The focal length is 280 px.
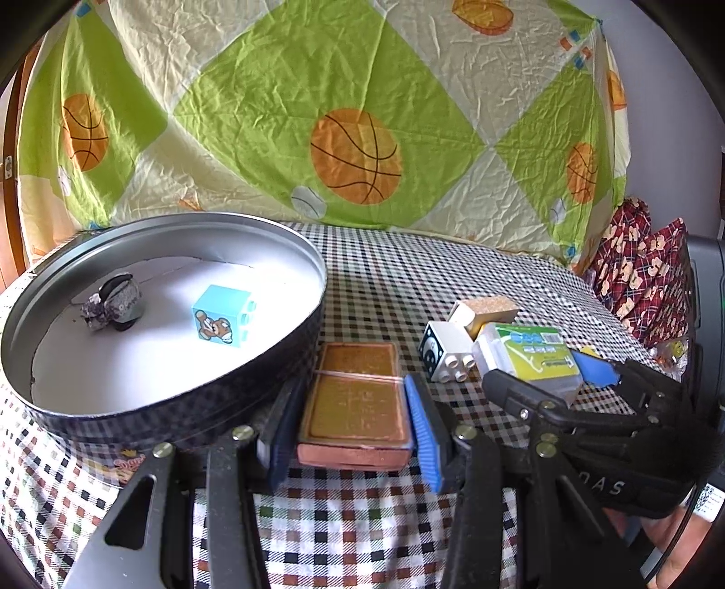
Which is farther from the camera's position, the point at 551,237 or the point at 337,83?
the point at 551,237

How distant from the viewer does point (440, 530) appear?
4.19 inches

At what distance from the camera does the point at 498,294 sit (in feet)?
1.175

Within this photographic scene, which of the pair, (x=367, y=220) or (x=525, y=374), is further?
(x=367, y=220)

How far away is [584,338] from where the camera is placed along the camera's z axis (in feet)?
0.986

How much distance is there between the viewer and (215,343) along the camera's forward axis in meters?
0.190

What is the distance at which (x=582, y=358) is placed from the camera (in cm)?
14.9

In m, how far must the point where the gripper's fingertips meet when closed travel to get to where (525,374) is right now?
0.097

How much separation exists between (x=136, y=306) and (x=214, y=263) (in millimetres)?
116

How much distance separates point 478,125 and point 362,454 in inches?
20.44

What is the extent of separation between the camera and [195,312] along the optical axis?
17.3 centimetres

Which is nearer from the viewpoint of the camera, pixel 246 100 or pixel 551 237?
pixel 246 100

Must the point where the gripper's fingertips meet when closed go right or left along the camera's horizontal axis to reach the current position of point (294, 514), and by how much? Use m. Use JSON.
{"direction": "left", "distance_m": 0.030}

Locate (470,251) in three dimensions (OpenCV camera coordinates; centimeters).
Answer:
(22.3, -11.3, 49.3)

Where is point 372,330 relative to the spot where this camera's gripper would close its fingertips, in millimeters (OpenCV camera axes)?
(16, -16, 115)

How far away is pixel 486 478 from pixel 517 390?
0.076m

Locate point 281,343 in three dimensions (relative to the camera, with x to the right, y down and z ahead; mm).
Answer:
(-32, 14, 117)

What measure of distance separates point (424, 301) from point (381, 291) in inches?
1.98

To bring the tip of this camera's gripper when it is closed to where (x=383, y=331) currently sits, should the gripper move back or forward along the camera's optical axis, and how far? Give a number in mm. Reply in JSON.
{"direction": "forward", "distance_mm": 117}

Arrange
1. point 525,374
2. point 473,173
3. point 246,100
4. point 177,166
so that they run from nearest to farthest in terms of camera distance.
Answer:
1. point 525,374
2. point 246,100
3. point 177,166
4. point 473,173

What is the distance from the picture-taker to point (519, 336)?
0.504 feet

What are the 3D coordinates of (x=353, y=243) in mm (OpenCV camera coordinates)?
(-2, -100, 412)

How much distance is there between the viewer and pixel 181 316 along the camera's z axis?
0.206 meters

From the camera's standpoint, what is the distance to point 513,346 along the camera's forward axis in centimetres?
14.6

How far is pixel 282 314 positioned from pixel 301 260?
0.050m

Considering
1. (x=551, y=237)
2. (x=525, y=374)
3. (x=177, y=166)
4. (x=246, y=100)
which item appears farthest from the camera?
(x=551, y=237)

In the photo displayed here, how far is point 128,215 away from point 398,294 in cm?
47.4
